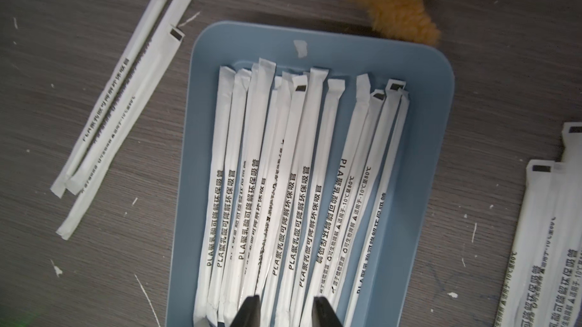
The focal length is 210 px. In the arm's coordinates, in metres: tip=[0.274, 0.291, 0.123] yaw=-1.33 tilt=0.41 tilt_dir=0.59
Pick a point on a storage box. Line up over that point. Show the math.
Storage box: at (193, 157)
Going straight down, the gripper lands at: (310, 235)
Offset right in the picture ~ -0.096 m
Offset up in the picture ~ 0.064 m
Picture right, in the arm's axes = (cos(yaw), sin(yaw)) = (cos(-1.33), sin(-1.33)) = (0.238, -0.971)
Picture up, in the arm's axes = (-sin(yaw), cos(yaw)) = (0.971, 0.238)
Move = offset right * picture right + offset up * picture up = -0.096 * (0.238, -0.971) + 0.064 * (0.971, 0.238) = (0.039, 0.108) m
Goal = tip + move = (0.274, 0.291) + (0.039, 0.108) = (0.313, 0.399) m
Distance to move = sqrt(0.039**2 + 0.108**2) = 0.115 m
Lined up before moving (within 0.02 m)? 0.115 >= 0.02, so no
